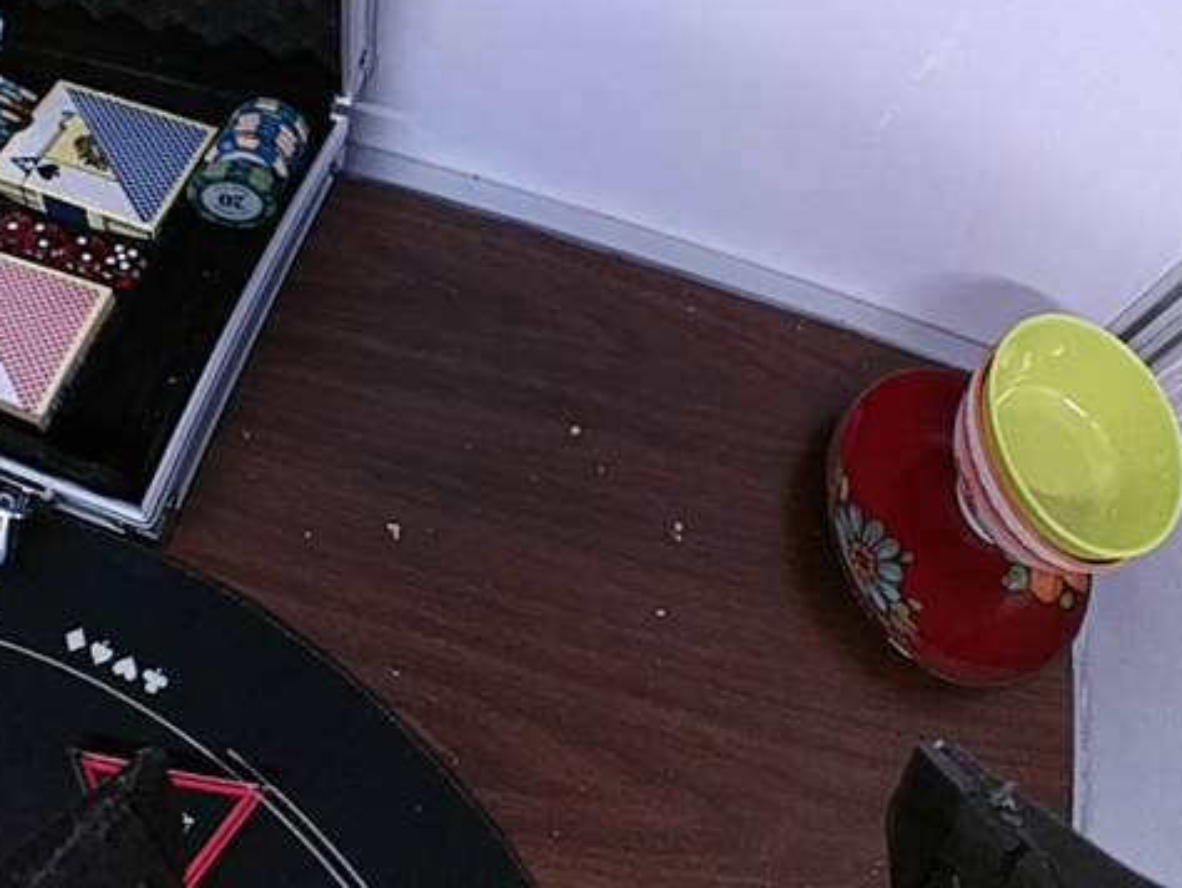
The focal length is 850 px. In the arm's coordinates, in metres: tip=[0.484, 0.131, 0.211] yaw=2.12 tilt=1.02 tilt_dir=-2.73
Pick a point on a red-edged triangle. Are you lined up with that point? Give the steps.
Red-edged triangle: pixel (218, 804)
Where the gripper would land if lowered vertically: (424, 845)
Gap right in the image ≈ -0.069 m
Gap up in the image ≈ 0.007 m
Image right, in the arm's axes = (cos(yaw), sin(yaw)) = (cos(2.12), sin(2.12)) = (-0.522, 0.853)
Image up, in the arm's axes = (-sin(yaw), cos(yaw)) = (-0.853, -0.522)
Move = gap right × image right + gap up × image up = -0.069 × (-0.522, 0.853) + 0.007 × (-0.853, -0.522) = (0.030, -0.063) m
Target = tip + move = (0.484, 0.131) + (0.030, -0.063) = (0.514, 0.068) m
Length of the move = √(0.030² + (-0.063)²) = 0.070 m
Lined up (within 0.02 m)? 0.070 ≥ 0.02, so no
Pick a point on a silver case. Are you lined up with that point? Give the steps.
Silver case: pixel (13, 487)
Where the gripper would land if lowered vertically: (424, 845)
Gap right in the image ≈ -0.153 m
Gap up in the image ≈ 0.101 m
Image right, in the arm's axes = (cos(yaw), sin(yaw)) = (cos(2.12), sin(2.12)) = (-0.522, 0.853)
Image up, in the arm's axes = (-sin(yaw), cos(yaw)) = (-0.853, -0.522)
Move = gap right × image right + gap up × image up = -0.153 × (-0.522, 0.853) + 0.101 × (-0.853, -0.522) = (-0.006, -0.183) m
Target = tip + move = (0.484, 0.131) + (-0.006, -0.183) = (0.478, -0.052) m
Length of the move = √((-0.006)² + (-0.183)²) = 0.183 m
Lined up (within 0.02 m)? 0.183 ≥ 0.02, so no
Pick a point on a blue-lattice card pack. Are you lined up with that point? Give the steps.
Blue-lattice card pack: pixel (103, 163)
Where the gripper would land if lowered vertically: (424, 845)
Gap right in the image ≈ -0.161 m
Gap up in the image ≈ 0.254 m
Image right, in the arm's axes = (cos(yaw), sin(yaw)) = (cos(2.12), sin(2.12)) = (-0.522, 0.853)
Image up, in the arm's axes = (-sin(yaw), cos(yaw)) = (-0.853, -0.522)
Move = gap right × image right + gap up × image up = -0.161 × (-0.522, 0.853) + 0.254 × (-0.853, -0.522) = (-0.133, -0.270) m
Target = tip + move = (0.484, 0.131) + (-0.133, -0.270) = (0.351, -0.139) m
Length of the move = √((-0.133)² + (-0.270)²) = 0.301 m
Lined up (within 0.02 m)? 0.301 ≥ 0.02, so no
